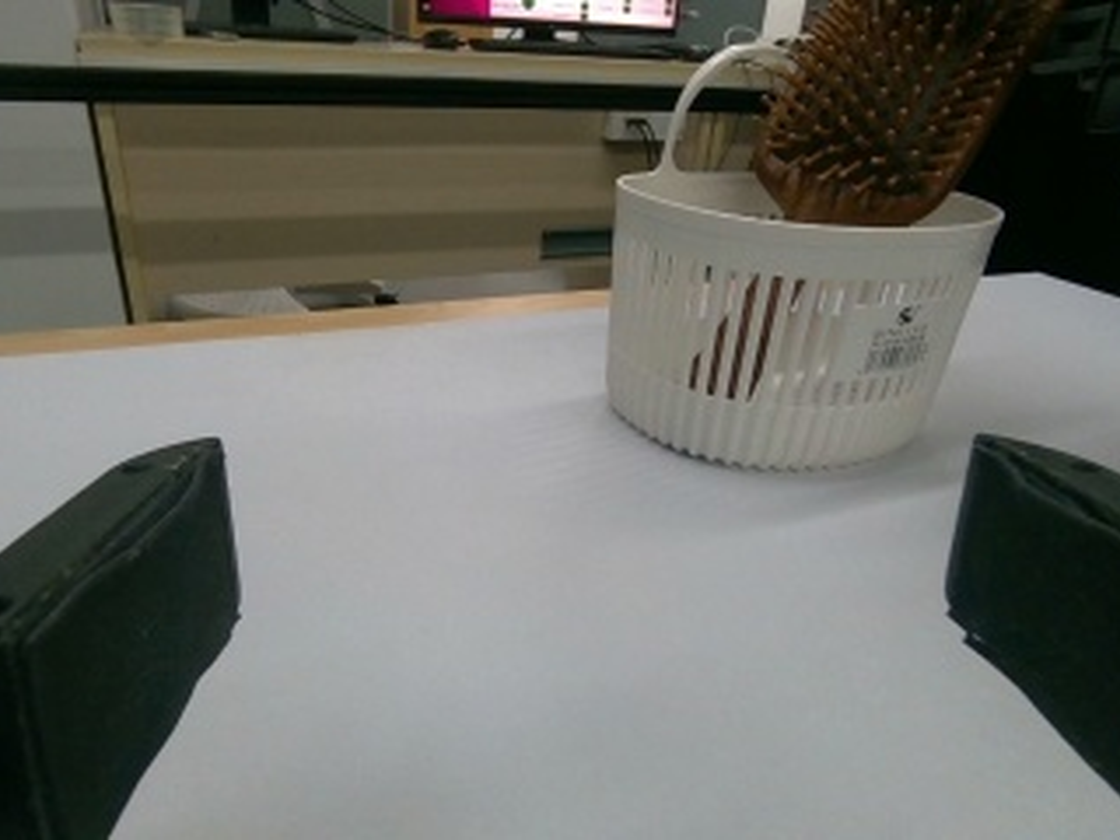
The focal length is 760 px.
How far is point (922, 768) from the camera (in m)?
0.183
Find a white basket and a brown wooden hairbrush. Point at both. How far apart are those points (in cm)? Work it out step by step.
White basket: pixel (782, 323), depth ≈ 27.8 cm
Brown wooden hairbrush: pixel (908, 64), depth ≈ 29.9 cm
Difference in the image plane ≈ 12.1 cm
Depth difference = 29.9 - 27.8 = 2.1 cm
Total distance = √(difference in the image plane² + depth difference²) = √(12.1² + 2.1²) = 12.3 cm
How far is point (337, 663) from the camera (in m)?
0.205
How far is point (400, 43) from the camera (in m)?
1.578
